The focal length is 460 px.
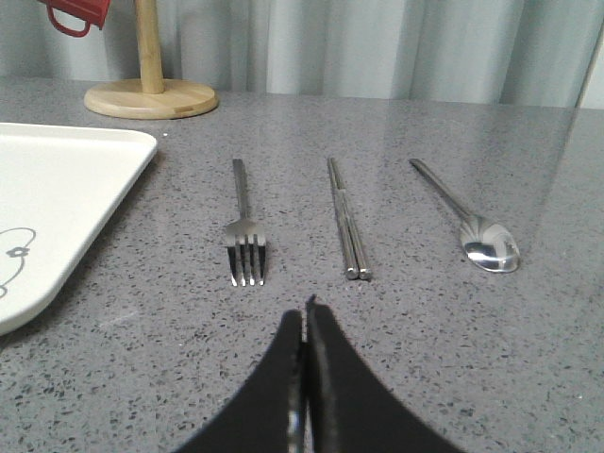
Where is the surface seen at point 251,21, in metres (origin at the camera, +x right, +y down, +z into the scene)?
(-0.062, -0.254, 0.612)

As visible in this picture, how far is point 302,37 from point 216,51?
0.114m

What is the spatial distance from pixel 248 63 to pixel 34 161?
34.1 centimetres

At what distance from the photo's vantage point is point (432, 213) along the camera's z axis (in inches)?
13.66

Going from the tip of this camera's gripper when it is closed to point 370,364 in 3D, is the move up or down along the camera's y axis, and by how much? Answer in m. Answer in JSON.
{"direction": "down", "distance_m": 0.036}

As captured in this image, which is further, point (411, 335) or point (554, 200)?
point (554, 200)

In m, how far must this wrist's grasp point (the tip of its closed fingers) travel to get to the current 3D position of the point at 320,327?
0.019

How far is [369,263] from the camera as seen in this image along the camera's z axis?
0.284 meters

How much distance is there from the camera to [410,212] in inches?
13.63

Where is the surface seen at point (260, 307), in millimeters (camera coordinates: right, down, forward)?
(-20, 48, 241)

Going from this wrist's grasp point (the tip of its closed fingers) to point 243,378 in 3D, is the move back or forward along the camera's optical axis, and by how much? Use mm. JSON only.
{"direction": "forward", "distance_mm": 83}

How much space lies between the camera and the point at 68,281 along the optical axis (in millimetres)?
249

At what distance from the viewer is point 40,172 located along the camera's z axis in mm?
360

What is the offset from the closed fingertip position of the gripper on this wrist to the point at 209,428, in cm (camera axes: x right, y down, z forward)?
(-1.6, -0.1, -4.9)

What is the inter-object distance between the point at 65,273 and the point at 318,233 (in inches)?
5.97

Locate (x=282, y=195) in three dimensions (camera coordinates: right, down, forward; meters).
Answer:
(-0.013, -0.015, 0.358)

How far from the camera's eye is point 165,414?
182 millimetres

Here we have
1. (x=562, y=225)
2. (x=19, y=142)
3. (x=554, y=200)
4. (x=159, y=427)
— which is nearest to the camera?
(x=159, y=427)

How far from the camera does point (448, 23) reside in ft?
1.985

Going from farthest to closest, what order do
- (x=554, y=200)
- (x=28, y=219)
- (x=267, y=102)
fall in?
1. (x=267, y=102)
2. (x=554, y=200)
3. (x=28, y=219)

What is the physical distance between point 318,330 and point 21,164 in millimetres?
358

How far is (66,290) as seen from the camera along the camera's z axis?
0.797 feet

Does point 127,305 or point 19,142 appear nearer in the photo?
point 127,305

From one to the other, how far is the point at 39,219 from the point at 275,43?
0.409m

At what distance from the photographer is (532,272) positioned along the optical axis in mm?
287

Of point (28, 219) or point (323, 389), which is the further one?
point (28, 219)

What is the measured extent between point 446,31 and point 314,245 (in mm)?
446
